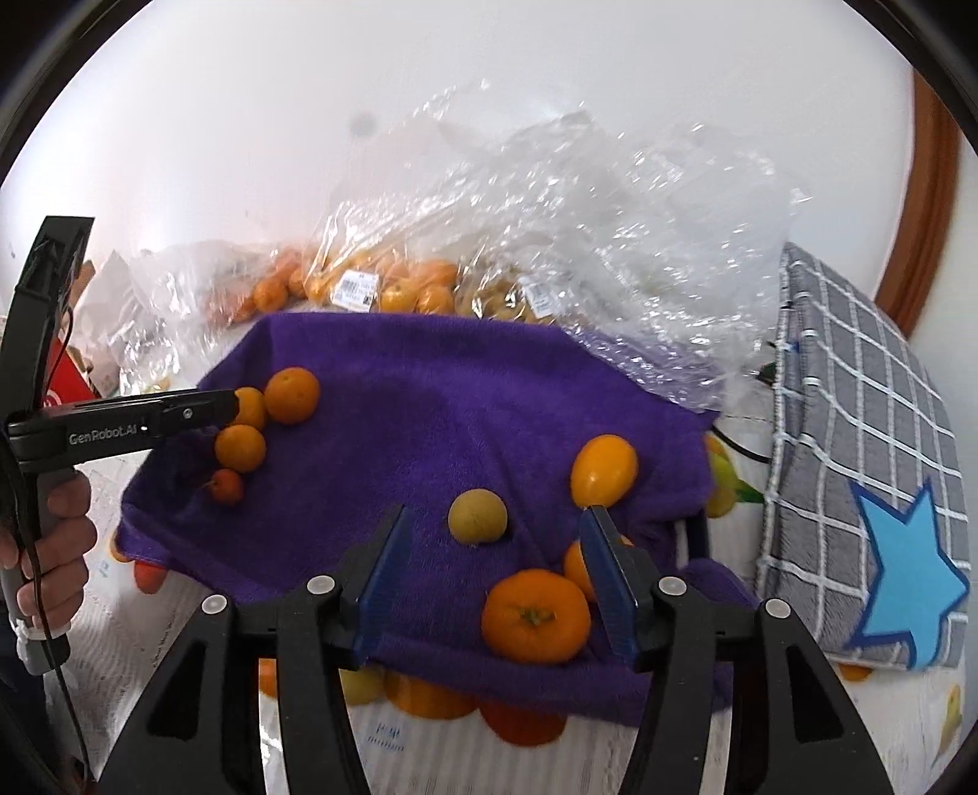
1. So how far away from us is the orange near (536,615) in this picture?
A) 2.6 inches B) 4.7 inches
B)
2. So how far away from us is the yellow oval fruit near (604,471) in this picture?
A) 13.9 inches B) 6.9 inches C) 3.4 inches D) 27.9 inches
B)
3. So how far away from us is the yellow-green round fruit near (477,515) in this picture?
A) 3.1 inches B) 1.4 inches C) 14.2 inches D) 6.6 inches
D)
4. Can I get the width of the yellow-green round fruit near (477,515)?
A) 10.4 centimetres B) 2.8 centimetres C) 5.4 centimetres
B)
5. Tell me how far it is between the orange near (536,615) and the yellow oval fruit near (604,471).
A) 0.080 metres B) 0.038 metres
A)
